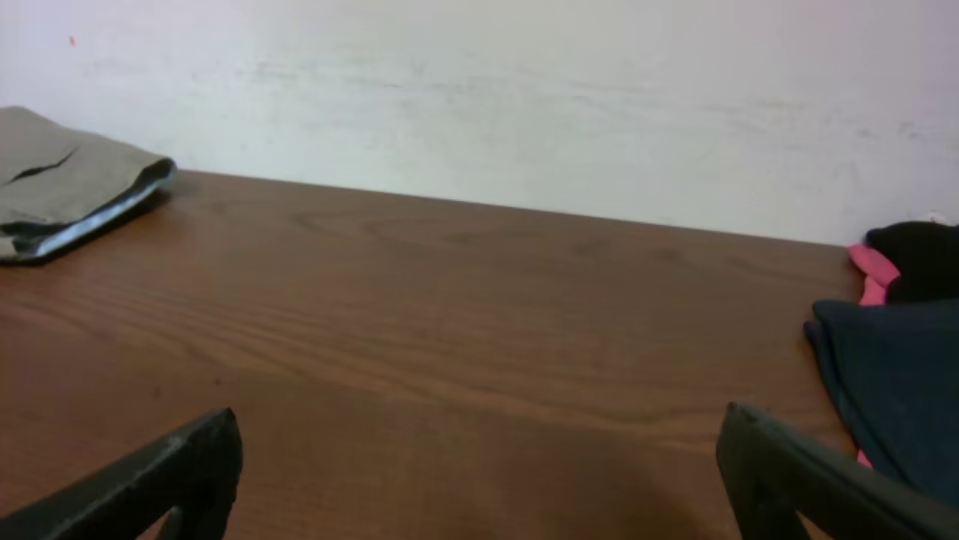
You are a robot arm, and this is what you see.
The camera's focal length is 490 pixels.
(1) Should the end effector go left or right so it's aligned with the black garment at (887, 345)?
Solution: right
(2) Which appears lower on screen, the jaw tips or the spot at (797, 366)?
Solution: The jaw tips.
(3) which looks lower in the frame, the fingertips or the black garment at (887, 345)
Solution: The fingertips.
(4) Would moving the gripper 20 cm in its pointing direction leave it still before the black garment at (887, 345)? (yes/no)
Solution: Yes.
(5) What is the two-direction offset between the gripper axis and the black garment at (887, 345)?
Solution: Right by 31.9 cm; down by 13.9 cm.
